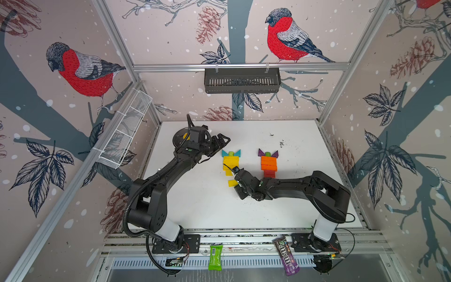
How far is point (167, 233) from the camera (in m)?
0.58
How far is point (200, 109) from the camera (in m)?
1.20
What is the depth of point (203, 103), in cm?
115.6
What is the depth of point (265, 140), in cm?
112.3
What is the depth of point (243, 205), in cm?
86.1
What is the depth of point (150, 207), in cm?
44.4
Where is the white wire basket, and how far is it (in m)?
(119, 141), 0.843 m
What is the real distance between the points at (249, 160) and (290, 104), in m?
0.49
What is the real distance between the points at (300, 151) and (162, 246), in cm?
88.3
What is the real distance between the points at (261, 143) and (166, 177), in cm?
72.2
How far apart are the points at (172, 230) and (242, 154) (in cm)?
56.8
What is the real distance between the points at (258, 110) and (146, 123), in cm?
76.6
